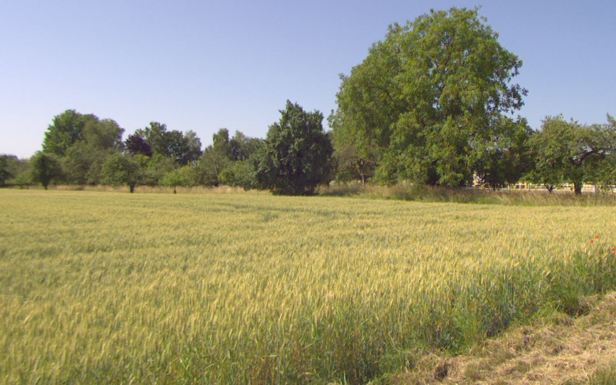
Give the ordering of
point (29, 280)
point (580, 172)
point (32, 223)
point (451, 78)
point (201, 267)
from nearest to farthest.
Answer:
point (29, 280) < point (201, 267) < point (32, 223) < point (580, 172) < point (451, 78)

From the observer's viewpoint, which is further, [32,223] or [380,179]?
[380,179]

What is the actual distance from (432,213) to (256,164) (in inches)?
993

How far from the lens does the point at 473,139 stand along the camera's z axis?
4109cm

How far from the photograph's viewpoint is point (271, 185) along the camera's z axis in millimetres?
48613

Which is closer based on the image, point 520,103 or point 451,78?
point 451,78

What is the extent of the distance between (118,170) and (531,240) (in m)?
63.3

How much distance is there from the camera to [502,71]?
39.8m

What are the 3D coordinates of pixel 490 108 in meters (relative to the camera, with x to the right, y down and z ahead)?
(15.18, -6.72, 43.65)

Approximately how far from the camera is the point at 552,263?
653 cm

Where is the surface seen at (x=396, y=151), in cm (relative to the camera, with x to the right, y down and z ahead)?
(687, -307, 4096)

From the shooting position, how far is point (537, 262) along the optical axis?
262 inches

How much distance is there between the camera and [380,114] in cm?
4151

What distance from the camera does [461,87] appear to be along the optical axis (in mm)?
37036

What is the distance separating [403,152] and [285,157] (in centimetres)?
941

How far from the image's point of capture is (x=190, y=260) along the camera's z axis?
8165 millimetres

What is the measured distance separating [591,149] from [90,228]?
3544 cm

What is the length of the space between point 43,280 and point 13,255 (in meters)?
3.00

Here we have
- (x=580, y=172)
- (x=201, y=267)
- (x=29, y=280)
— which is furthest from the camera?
(x=580, y=172)

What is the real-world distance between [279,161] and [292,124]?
3047mm

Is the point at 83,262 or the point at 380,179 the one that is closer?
the point at 83,262

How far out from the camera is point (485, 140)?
36.3m

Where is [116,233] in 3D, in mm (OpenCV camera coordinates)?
(-4681, 957, 13256)
